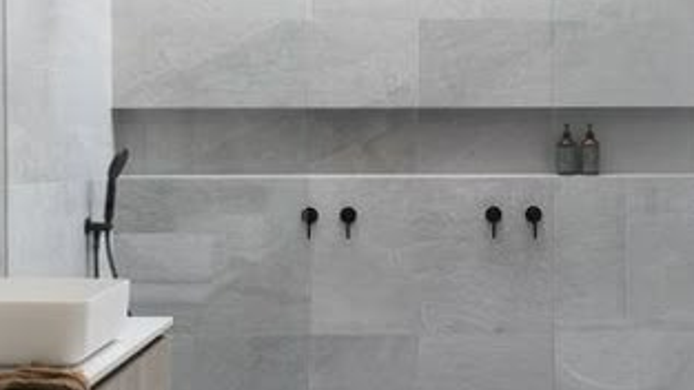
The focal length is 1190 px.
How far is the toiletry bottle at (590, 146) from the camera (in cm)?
335.4
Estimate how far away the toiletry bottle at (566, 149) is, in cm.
336.3
